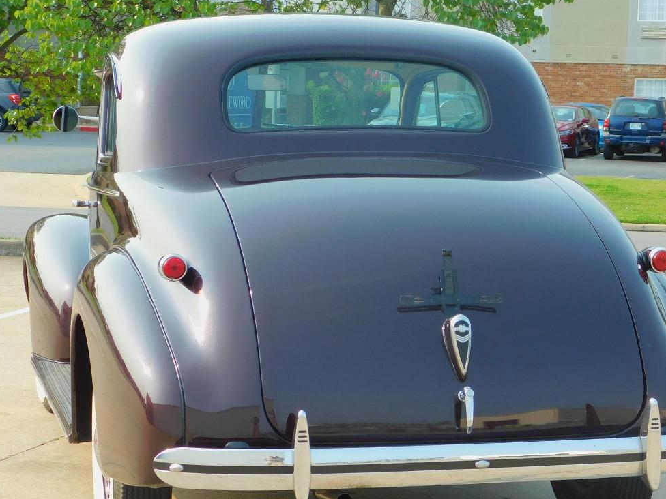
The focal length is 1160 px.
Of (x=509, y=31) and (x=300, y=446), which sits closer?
(x=300, y=446)

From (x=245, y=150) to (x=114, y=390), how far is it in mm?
1141

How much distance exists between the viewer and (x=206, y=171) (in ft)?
13.9

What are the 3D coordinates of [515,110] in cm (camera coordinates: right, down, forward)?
(73, -55, 463)

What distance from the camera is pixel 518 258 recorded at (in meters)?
3.73

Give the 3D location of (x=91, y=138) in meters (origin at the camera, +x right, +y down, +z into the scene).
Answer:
(-7.34, -3.38, 35.30)

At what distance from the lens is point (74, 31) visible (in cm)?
1476

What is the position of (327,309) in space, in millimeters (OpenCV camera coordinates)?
(-16, 183, 3530)

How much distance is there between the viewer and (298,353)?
3.44 meters

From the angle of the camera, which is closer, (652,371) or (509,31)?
(652,371)

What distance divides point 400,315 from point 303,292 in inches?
12.0

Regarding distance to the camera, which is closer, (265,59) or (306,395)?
(306,395)

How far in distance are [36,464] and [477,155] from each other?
2383 millimetres

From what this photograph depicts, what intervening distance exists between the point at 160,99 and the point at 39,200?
1353cm

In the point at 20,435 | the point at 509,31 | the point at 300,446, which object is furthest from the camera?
the point at 509,31

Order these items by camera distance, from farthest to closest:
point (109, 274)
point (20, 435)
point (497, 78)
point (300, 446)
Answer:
point (20, 435) → point (497, 78) → point (109, 274) → point (300, 446)

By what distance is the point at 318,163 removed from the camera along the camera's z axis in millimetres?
4233

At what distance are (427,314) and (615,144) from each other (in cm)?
2828

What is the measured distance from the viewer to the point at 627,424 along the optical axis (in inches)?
139

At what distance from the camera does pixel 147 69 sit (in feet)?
15.0

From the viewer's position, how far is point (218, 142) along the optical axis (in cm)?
435

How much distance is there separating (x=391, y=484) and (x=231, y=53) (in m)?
1.93

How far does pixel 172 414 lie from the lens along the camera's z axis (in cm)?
339
